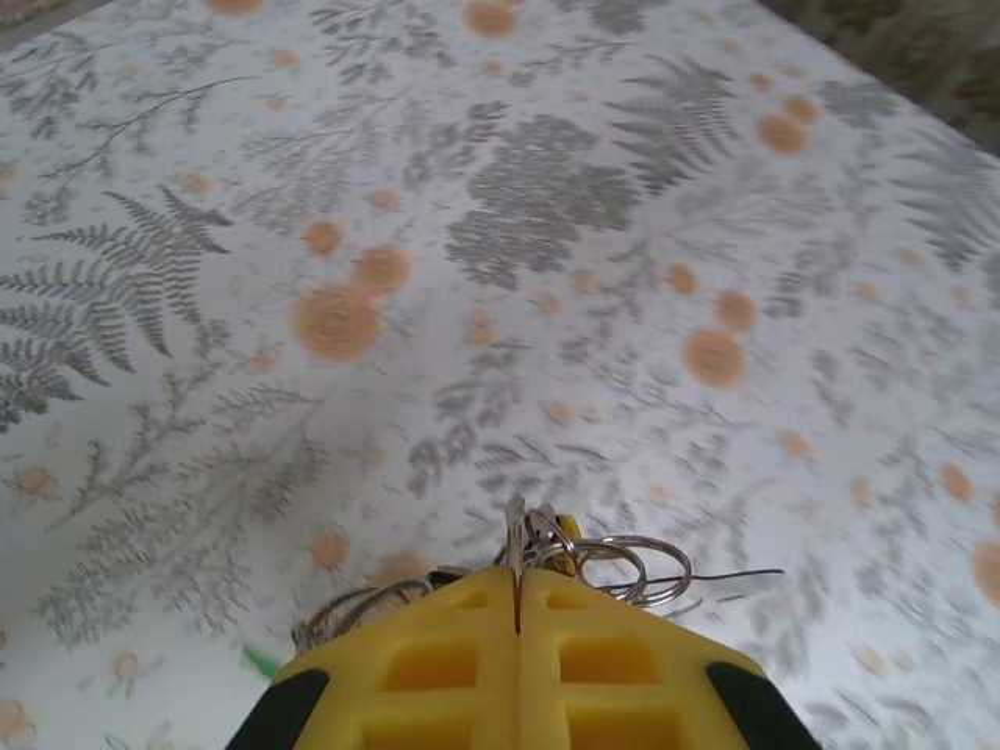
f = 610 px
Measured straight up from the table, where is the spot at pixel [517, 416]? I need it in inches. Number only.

0.0

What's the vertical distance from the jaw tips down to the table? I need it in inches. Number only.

7.9

